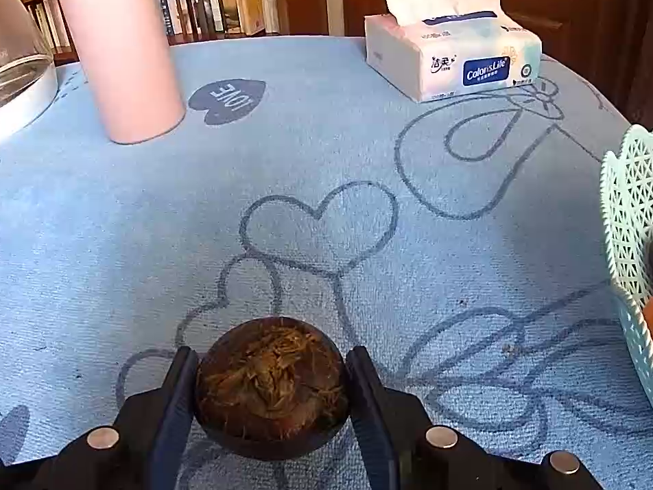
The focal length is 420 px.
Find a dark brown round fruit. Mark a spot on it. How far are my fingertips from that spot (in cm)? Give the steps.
Where the fingertips would meet: at (271, 369), depth: about 12.9 cm
Dark brown round fruit: at (271, 380), depth: about 10.1 cm
Forward = object depth - fingertip depth = 10.1 - 12.9 = -2.8 cm
Right of the fingertips: about 0.0 cm
Down from the fingertips: about -0.5 cm
Straight-line distance = sqrt(forward^2 + right^2 + down^2) = sqrt((-2.8)^2 + 0.0^2 + (-0.5)^2) = 2.8 cm
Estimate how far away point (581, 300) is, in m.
0.150
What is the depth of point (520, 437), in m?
0.118
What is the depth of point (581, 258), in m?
0.165
